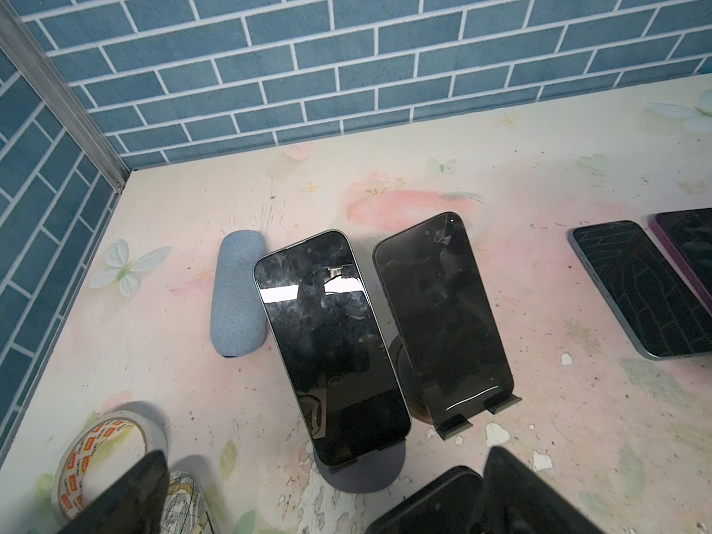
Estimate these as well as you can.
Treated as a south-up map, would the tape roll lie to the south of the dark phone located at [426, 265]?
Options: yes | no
no
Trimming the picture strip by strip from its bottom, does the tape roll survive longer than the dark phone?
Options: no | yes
no
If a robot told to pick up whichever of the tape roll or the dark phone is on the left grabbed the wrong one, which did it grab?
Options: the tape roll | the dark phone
the dark phone
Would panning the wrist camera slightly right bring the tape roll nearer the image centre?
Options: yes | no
no
